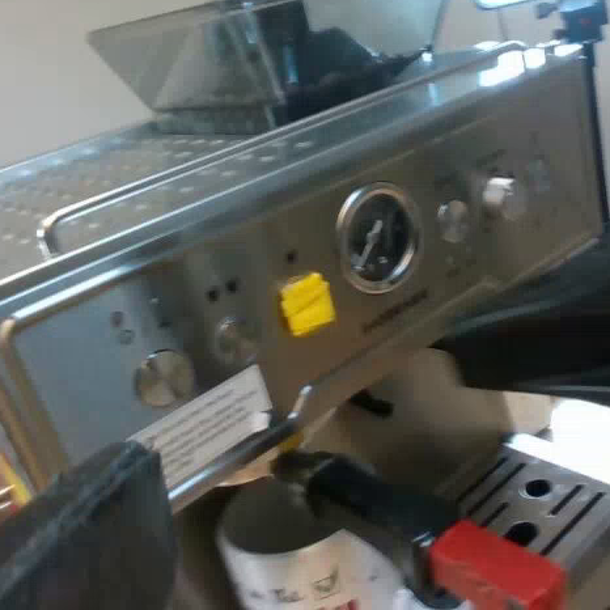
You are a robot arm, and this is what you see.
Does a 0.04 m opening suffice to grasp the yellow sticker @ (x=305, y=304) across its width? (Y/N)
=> Y.
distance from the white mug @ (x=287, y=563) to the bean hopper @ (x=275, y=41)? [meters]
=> Approximately 0.23 m.
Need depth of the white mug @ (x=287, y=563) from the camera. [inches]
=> Approximately 14 in.
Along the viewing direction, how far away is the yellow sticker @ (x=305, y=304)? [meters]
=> Approximately 0.30 m.
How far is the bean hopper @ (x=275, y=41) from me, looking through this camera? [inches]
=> Approximately 14 in.
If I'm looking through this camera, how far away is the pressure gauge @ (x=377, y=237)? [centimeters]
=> Approximately 32 cm.
